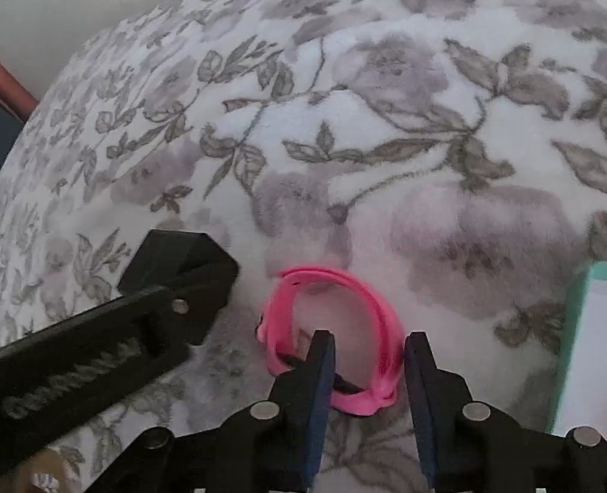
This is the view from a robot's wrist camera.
Which has the larger distance to the camera, the spot at 162,139 or the spot at 389,380?

Ranking the spot at 162,139 and the spot at 389,380 by depth, the farther comes out as the spot at 162,139.

Find the depth of the spot at 548,84. Answer in centimetres.

The depth of the spot at 548,84 is 14.2 centimetres.

In this picture, how far from the camera is the spot at 240,426, in centimetres?

Seen from the camera, the spot at 240,426 lies at a depth of 7.2 centimetres.

Depth of the spot at 497,13 from the viewer, in centimetres?

In camera coordinates, the spot at 497,13 has a depth of 17.6 centimetres.

What depth does the camera see the spot at 543,399 at, in centimetres?

In camera coordinates, the spot at 543,399 has a depth of 10.4 centimetres.

